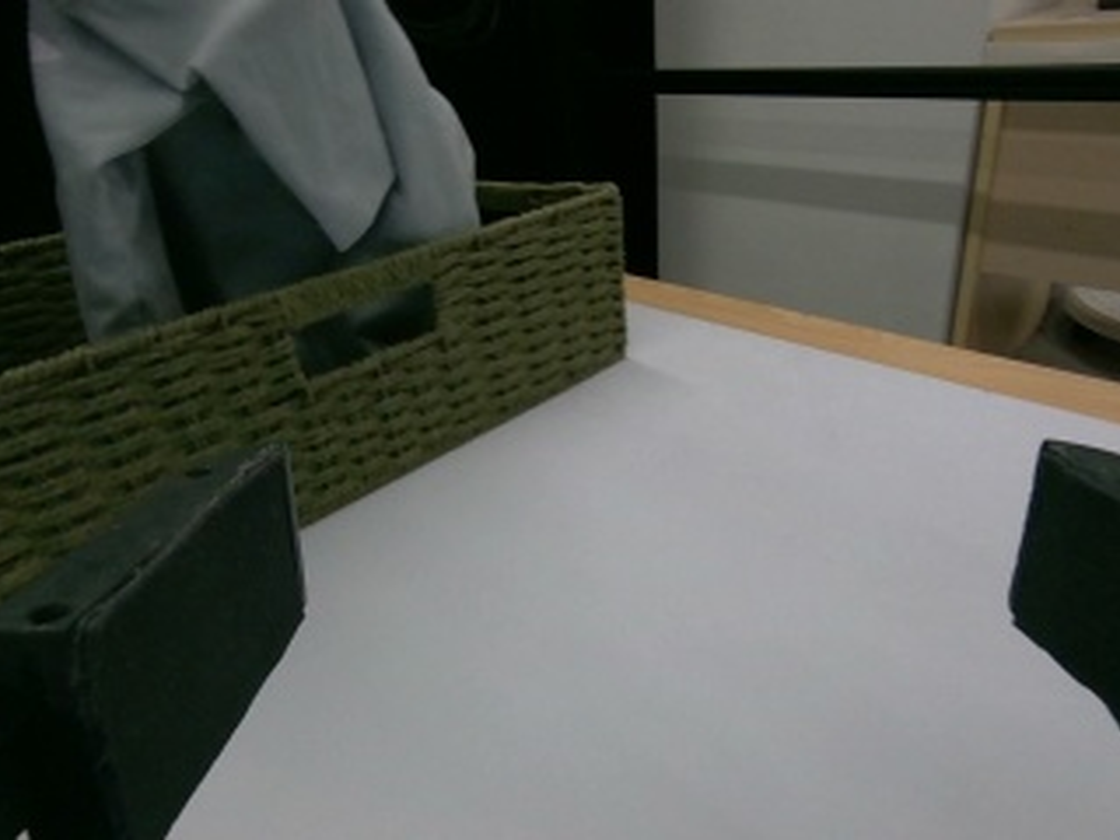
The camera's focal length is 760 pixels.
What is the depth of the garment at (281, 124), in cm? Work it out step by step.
Real span: about 17.1 cm
Endpoints: (59, 171), (436, 93)
Apparent span = sqrt((436 - 59)^2 + (171 - 93)^2) = 385 px
Depth = focal length * real span / apparent span = 760 * 17.1 / 385 = 33.8 cm
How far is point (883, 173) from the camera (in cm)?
148.3
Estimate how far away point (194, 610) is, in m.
0.071
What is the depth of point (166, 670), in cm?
6.7
